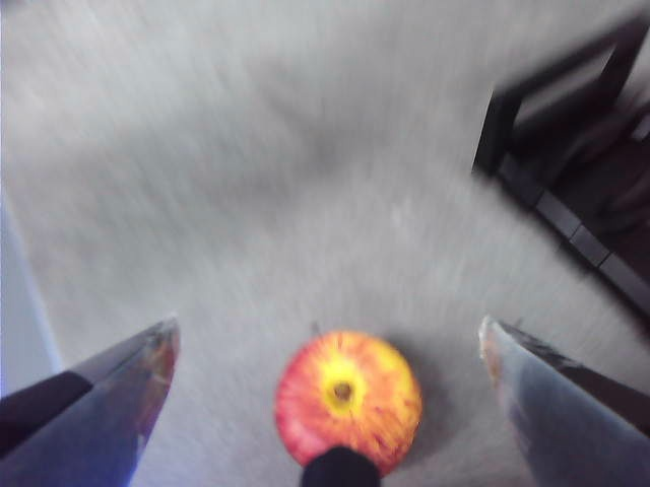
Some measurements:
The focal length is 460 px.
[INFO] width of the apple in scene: 7 cm
